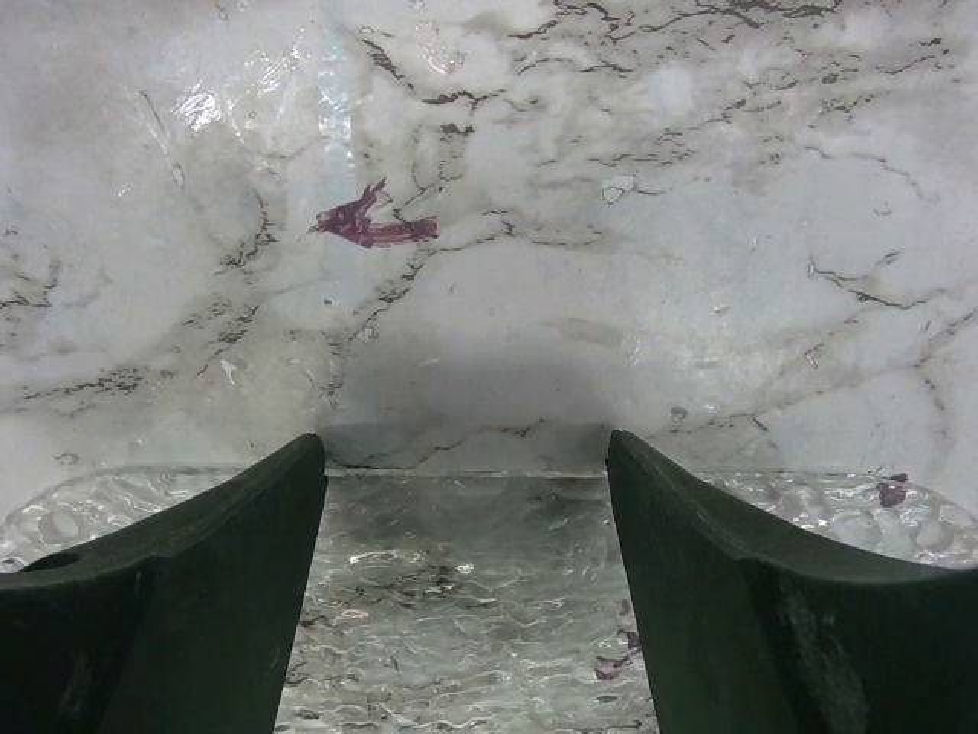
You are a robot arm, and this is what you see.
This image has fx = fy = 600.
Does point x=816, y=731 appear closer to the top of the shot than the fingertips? No.
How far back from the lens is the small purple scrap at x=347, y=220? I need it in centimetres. It's about 13.6 cm away.
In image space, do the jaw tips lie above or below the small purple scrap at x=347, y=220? The jaw tips appear below the small purple scrap at x=347, y=220 in the shot.
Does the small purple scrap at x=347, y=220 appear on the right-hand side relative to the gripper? No
